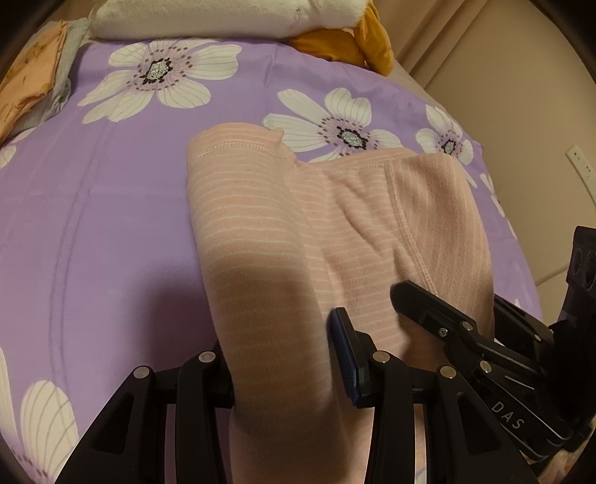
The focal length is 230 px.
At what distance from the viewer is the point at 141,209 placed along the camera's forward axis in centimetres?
13.3

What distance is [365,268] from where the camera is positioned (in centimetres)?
13.0

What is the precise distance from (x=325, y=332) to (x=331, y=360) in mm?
13

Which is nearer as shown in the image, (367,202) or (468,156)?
(367,202)

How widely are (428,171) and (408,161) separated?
17 millimetres

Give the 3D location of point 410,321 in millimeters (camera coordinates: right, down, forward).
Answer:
(67, 40, 123)

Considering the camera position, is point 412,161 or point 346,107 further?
point 346,107

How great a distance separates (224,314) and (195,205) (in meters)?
0.050

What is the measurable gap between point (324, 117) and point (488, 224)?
1.248ft

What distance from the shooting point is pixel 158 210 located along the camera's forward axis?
13.8cm

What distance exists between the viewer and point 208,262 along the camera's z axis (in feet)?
0.278

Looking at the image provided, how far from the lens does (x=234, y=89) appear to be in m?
0.239

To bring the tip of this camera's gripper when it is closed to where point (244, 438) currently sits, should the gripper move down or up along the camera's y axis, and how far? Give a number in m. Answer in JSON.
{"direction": "down", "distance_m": 0.033}

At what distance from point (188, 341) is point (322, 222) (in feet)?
0.347

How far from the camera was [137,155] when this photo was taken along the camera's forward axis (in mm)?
150

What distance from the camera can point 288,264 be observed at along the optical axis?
91 millimetres

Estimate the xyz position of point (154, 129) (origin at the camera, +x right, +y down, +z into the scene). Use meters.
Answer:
(-0.141, -0.125, 0.170)

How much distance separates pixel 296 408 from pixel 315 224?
0.333 feet

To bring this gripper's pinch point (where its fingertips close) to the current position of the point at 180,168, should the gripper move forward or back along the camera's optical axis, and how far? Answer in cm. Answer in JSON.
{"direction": "forward", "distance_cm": 2.9}

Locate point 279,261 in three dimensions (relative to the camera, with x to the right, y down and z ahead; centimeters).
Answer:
(-0.7, 0.2, 9.0)

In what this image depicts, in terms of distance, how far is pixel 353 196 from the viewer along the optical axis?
0.147 m

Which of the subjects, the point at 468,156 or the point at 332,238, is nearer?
the point at 332,238

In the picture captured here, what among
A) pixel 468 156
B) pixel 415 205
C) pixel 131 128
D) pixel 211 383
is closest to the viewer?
pixel 211 383

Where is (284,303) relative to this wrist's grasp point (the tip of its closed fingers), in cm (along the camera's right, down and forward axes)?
(-0.5, -1.7, -4.7)

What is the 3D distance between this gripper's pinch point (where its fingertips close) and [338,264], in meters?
0.038

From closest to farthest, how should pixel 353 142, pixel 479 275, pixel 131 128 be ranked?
pixel 479 275, pixel 131 128, pixel 353 142

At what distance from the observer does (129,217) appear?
0.415 feet
